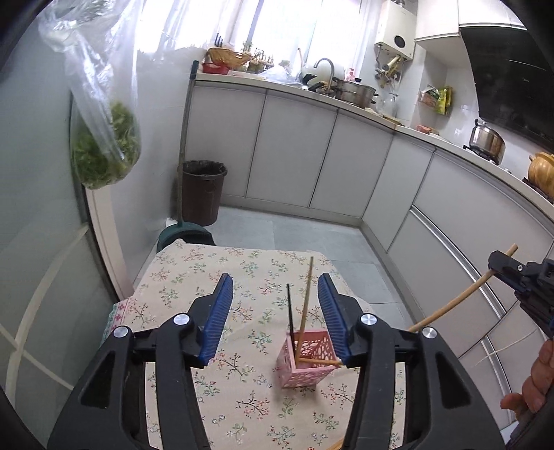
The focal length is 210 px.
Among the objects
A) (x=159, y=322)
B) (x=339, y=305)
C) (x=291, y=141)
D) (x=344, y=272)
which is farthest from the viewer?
(x=291, y=141)

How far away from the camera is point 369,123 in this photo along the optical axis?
1.073m

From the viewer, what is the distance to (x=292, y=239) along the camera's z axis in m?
1.193

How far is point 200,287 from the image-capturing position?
451 mm

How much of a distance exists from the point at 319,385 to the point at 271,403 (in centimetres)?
9.8

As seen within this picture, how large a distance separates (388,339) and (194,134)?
1.236m

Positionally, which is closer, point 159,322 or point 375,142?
point 159,322

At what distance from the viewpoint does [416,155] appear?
913 millimetres

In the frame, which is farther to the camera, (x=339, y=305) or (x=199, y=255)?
(x=199, y=255)

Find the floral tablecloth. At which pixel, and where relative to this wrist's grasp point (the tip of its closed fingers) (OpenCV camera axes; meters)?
(194, 277), offset (-0.195, 0.084, 0.338)

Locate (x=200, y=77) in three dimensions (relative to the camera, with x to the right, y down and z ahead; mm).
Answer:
(-395, -776, 858)

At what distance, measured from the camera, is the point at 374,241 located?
125.6cm

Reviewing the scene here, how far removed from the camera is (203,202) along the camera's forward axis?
1007mm

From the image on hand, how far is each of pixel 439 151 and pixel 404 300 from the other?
30.30 inches

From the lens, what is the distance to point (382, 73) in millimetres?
1269

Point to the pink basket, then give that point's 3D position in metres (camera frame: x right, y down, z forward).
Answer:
(306, 362), at (0.050, 0.226, 0.302)

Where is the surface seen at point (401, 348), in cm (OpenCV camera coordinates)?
(4.7, 4.6, 6.0)

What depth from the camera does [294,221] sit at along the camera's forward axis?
1.361 m

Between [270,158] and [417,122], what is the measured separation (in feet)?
3.977
